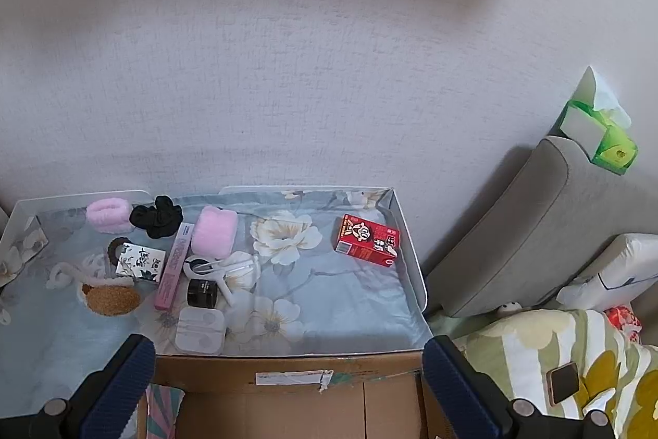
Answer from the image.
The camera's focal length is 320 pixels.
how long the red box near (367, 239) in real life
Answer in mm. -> 86mm
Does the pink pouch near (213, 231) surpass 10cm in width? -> Nope
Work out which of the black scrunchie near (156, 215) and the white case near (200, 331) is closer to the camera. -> The white case
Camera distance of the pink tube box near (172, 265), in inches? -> 16.3in
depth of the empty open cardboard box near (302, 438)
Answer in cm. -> 30.6cm
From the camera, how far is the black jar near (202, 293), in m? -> 0.382m
